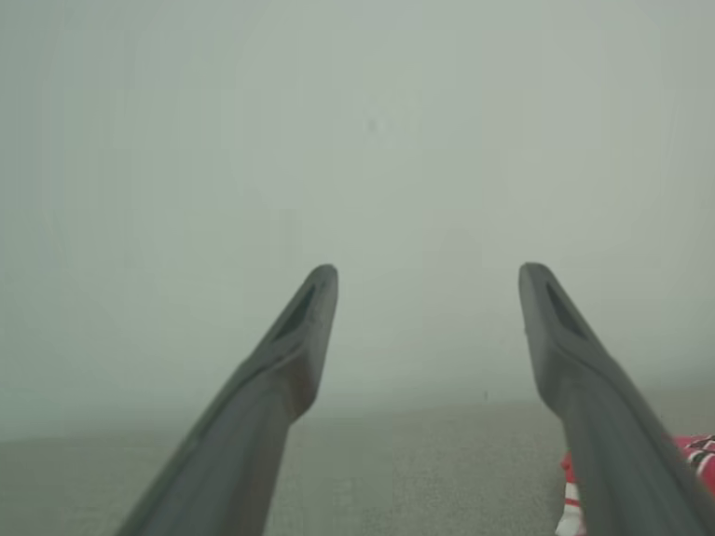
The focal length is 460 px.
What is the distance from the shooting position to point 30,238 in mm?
493

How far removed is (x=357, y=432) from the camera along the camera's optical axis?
15.04 inches

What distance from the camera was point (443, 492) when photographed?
30.8cm

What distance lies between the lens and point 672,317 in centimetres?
55.3

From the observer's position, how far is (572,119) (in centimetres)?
47.8

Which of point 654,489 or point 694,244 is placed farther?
point 694,244

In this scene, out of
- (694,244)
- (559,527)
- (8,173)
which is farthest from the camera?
(694,244)

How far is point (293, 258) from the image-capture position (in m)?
0.509

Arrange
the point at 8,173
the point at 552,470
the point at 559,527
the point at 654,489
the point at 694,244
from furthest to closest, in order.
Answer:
1. the point at 694,244
2. the point at 8,173
3. the point at 552,470
4. the point at 559,527
5. the point at 654,489

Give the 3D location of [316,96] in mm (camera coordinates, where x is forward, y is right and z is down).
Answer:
(465, -40, -174)

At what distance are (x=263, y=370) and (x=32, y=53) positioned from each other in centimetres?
51.1

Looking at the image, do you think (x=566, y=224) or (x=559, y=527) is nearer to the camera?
(x=559, y=527)

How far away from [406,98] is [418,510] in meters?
0.381

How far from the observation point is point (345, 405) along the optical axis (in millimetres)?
562

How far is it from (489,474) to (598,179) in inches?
14.37

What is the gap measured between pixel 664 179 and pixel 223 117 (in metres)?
0.509

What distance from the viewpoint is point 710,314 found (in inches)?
21.85

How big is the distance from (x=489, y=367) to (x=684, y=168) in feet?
1.142

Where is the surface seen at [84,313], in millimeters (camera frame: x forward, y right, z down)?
(517, -287, 49)

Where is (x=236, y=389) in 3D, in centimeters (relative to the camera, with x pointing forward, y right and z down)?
(7.8, -2.0, 2.0)

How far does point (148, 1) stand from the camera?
0.439 metres

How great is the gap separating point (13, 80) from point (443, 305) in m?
0.484
